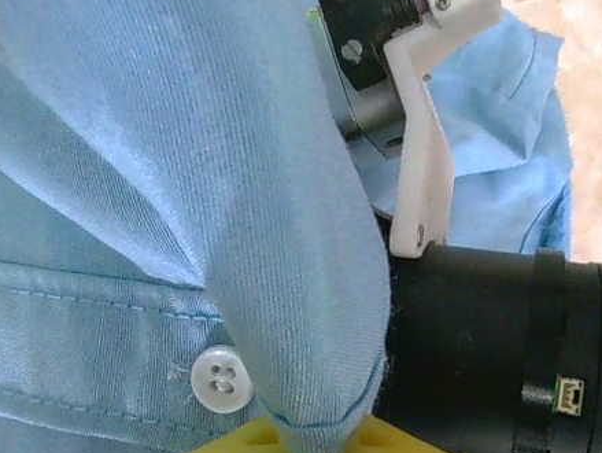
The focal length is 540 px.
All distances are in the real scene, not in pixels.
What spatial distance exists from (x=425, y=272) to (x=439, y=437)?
1.41 inches

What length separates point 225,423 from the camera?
0.356ft

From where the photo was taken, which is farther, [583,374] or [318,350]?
[583,374]

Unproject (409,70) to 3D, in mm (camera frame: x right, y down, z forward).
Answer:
(26, -38, 131)

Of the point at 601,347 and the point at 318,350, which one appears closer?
the point at 318,350

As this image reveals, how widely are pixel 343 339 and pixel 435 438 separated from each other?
0.175 ft

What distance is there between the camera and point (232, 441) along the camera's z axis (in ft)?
0.261

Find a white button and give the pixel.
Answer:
[221, 379]

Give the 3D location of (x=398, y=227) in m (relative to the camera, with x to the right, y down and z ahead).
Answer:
(0.022, 0.000, 0.124)

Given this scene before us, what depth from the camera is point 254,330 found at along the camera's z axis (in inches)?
2.76

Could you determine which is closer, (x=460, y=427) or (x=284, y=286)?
(x=284, y=286)

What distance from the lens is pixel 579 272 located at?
0.118 metres

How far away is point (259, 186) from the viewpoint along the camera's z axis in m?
0.068

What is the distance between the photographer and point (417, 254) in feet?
0.410

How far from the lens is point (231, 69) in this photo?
66 millimetres

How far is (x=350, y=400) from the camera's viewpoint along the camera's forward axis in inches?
2.85
